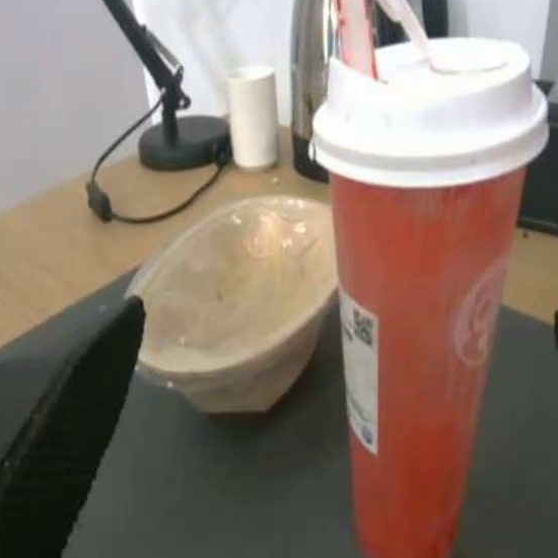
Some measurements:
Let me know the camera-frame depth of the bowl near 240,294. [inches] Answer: 16.7
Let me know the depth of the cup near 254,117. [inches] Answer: 26.5
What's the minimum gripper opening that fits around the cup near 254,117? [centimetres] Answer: 6.7
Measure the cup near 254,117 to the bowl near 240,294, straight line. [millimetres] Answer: 312
